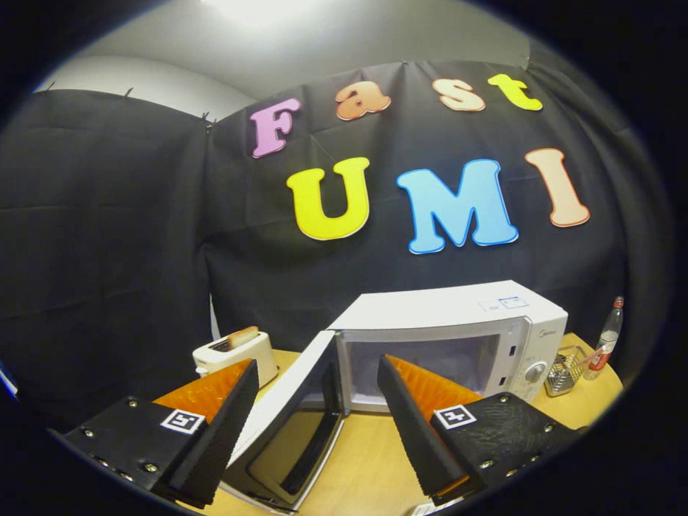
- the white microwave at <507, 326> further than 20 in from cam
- No
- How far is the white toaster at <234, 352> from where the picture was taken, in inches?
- 18.5 in
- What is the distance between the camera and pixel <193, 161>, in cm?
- 86.6 cm
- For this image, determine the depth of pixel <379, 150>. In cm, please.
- 76.5 cm
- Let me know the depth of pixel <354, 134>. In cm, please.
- 79.7 cm
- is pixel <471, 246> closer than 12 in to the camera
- No
